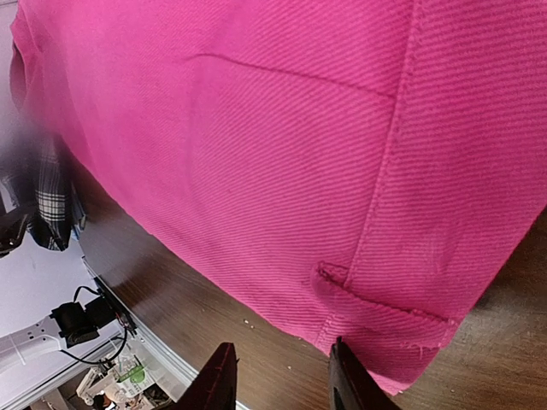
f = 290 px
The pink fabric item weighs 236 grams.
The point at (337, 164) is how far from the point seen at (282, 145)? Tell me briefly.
Around 2 cm, point to point.

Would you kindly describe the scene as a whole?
A bright pink piece of fabric with visible seams is spread over a brown, wood-like surface. Dark gripper tips reach in from the bottom edge. At the left, there is a pale background with a dark checked item and some white and black equipment with cables.

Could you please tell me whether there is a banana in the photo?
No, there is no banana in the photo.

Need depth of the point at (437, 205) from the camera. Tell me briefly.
About 6 cm from the camera.

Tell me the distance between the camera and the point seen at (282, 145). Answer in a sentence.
Its depth is about 9 cm.

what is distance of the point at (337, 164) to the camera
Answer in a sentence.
I'd estimate 7 cm.

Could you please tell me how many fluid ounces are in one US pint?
There are 16 US fluid ounces in one US pint.

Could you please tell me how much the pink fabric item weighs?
236 grams

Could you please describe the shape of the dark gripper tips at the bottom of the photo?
They are narrow and taper towards their ends.

